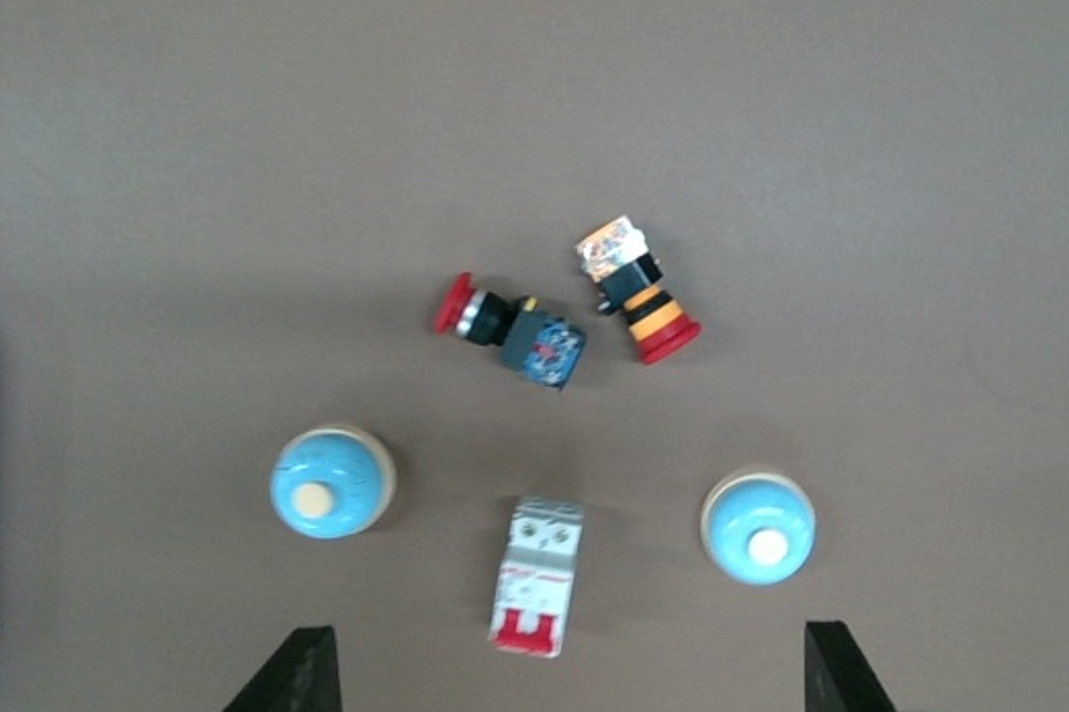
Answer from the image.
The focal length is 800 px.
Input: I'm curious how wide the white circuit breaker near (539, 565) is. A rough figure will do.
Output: Approx. 4 cm.
